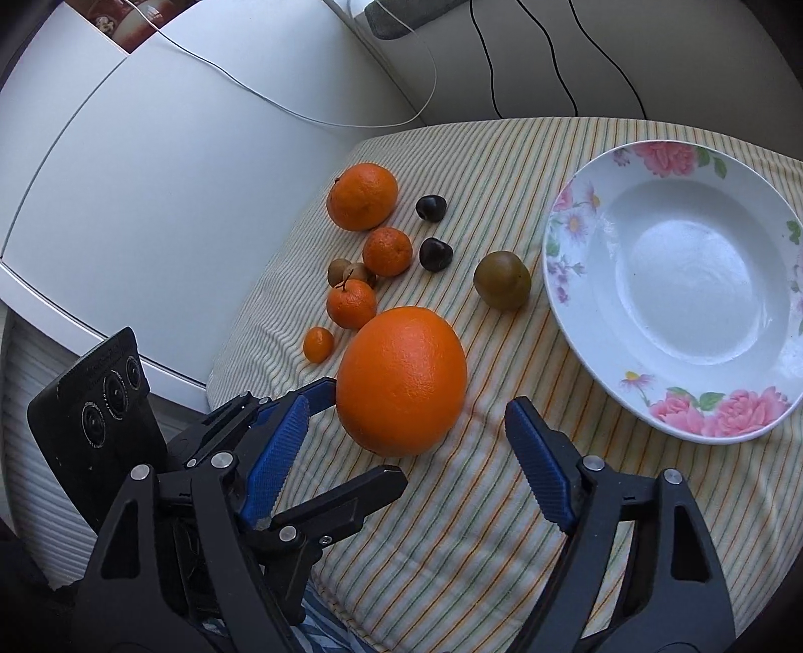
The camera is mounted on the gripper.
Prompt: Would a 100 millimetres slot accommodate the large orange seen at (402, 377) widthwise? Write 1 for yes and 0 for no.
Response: 1

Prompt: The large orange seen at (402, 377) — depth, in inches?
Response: 4.9

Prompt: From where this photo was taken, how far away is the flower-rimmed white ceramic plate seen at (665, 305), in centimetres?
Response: 11.5

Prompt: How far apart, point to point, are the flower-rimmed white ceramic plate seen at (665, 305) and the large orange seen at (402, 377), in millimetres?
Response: 137

